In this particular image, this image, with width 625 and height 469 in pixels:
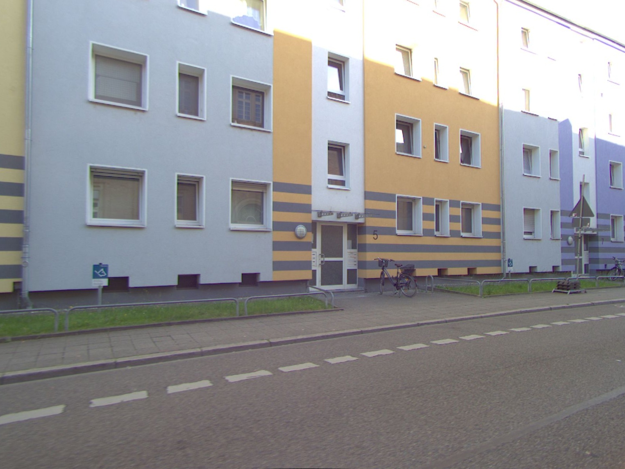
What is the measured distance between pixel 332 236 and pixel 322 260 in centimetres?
87

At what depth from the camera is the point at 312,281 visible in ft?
40.1

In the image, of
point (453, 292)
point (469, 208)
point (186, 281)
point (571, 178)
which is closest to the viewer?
point (186, 281)

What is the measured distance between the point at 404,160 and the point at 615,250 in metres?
15.1

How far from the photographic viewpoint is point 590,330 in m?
6.97

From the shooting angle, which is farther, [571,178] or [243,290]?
[571,178]

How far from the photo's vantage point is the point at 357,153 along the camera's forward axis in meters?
12.8

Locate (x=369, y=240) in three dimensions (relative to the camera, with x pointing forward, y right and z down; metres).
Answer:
(12.93, 1.92, 0.19)

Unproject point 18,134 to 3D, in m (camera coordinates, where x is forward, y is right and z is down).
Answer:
(8.21, -6.30, -2.05)

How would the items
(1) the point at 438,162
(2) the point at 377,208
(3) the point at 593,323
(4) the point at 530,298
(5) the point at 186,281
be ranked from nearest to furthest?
(3) the point at 593,323 < (5) the point at 186,281 < (4) the point at 530,298 < (2) the point at 377,208 < (1) the point at 438,162

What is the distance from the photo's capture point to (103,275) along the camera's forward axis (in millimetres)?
8490

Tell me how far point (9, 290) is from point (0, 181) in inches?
87.4

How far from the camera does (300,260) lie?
455 inches

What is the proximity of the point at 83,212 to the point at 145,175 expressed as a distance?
1.61m

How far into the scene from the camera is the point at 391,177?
13514 millimetres

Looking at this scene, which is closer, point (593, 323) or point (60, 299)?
point (593, 323)

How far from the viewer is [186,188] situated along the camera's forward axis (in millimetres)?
10447

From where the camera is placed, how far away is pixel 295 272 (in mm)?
11433

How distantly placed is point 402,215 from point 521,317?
6448 millimetres

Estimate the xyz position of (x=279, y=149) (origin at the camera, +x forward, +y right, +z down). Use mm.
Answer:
(11348, -974, -2417)

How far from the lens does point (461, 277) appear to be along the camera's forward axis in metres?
15.5

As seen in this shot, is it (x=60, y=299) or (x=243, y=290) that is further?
(x=243, y=290)

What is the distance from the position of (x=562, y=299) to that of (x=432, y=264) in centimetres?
427
